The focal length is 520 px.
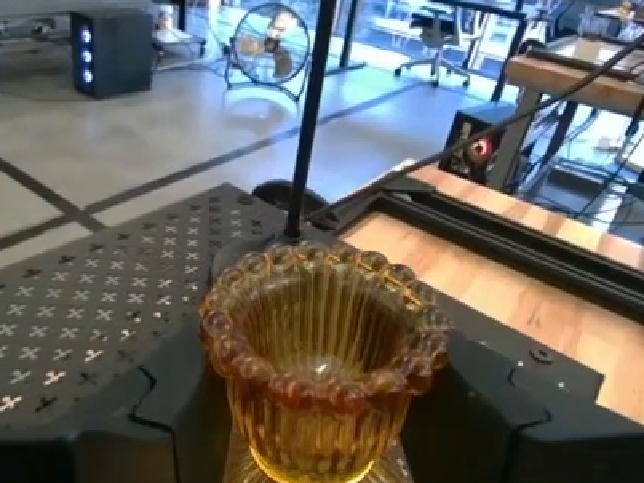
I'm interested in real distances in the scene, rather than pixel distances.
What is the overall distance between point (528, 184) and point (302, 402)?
2.733 meters

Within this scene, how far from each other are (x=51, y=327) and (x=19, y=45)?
4.672m

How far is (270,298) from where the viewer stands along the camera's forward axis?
0.304 feet

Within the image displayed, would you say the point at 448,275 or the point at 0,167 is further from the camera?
the point at 0,167

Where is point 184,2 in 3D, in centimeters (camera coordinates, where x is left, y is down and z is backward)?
(130.9, -227.5, -477.9)

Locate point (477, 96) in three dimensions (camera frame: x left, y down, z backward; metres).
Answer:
(-1.394, -1.318, -4.876)

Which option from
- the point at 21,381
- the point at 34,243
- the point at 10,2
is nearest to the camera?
the point at 21,381

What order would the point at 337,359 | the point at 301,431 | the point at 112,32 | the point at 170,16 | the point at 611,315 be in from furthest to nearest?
the point at 170,16 > the point at 112,32 > the point at 611,315 > the point at 337,359 > the point at 301,431

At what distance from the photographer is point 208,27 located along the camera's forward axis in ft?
16.310

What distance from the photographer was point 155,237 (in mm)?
268

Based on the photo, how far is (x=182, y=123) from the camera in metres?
3.290

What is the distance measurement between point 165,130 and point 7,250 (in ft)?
4.934

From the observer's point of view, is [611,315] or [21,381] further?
[611,315]

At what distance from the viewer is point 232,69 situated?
427.6cm

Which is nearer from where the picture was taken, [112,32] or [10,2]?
[10,2]

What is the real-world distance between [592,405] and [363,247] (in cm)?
49.7

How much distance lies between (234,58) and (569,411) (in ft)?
14.307

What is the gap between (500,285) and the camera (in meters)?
0.550

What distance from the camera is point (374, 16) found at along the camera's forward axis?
201.18 inches

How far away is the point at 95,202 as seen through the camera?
2.285 metres

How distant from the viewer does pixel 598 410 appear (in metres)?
0.067

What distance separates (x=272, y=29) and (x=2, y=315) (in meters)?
4.181

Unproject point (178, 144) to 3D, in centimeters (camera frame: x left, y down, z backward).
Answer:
(85.8, -57.5, -300.2)
